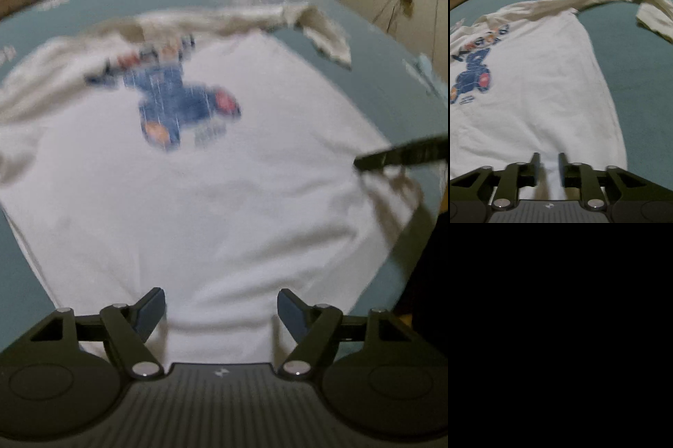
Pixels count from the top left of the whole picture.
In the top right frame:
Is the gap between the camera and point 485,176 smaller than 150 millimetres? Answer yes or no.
yes
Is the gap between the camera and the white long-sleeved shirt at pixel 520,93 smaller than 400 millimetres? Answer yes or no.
yes
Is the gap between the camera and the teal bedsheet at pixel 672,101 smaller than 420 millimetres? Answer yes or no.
yes
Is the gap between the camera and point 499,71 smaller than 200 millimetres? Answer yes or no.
no
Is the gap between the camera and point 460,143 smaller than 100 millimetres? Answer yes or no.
no
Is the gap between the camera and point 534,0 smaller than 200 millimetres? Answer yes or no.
no
